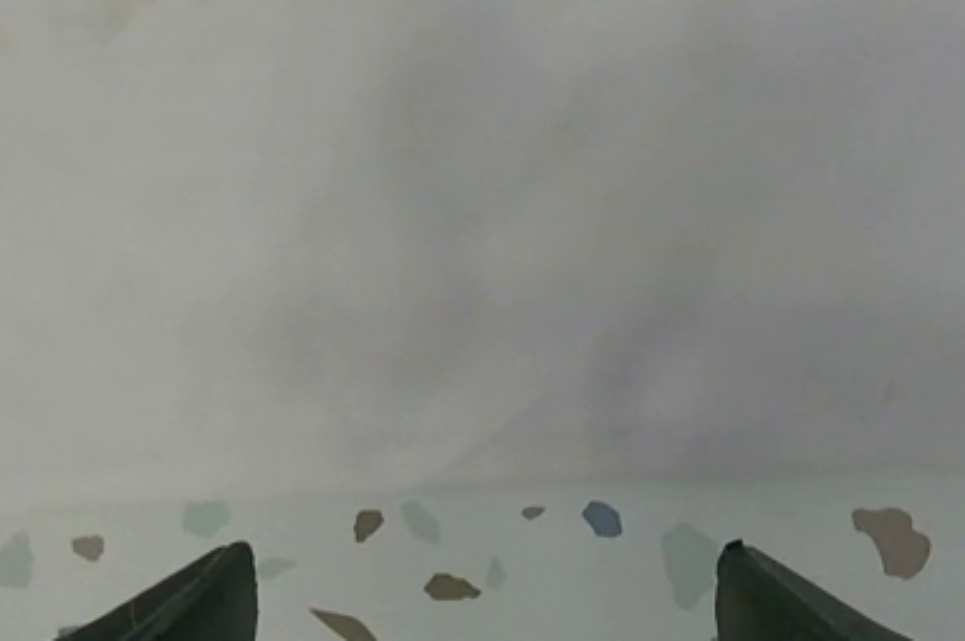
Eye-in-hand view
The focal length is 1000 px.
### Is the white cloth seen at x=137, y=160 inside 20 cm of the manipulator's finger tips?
yes

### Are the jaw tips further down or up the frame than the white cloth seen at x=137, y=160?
down

